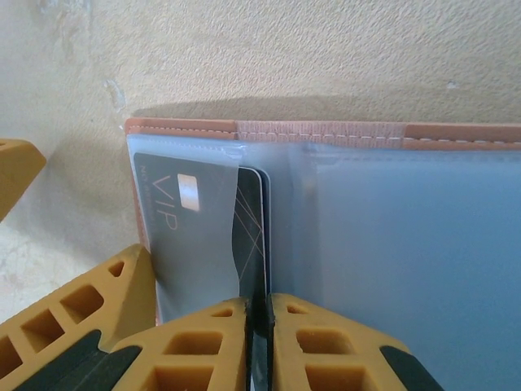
> Determine whether the black card seen at (252,228) is within 2 inches of the end-effector fingertips.
yep
> pointing at the open holder seen at (456,133): required horizontal and vertical move
Answer in inches.
right 1.7 inches, then up 2.1 inches
> From this vantage point, how far off is the open holder seen at (456,133), in inches?
approximately 2.7 inches
